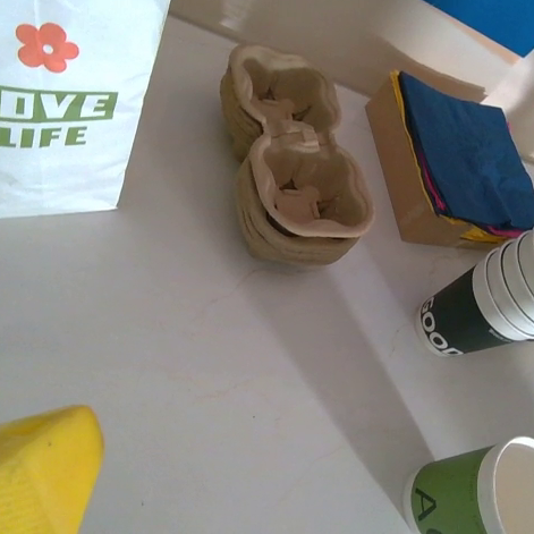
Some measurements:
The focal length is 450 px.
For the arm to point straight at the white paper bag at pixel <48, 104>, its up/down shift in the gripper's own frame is 4.5 cm up.
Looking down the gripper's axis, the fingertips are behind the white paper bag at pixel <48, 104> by 17.7 cm.
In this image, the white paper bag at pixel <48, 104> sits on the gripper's left.
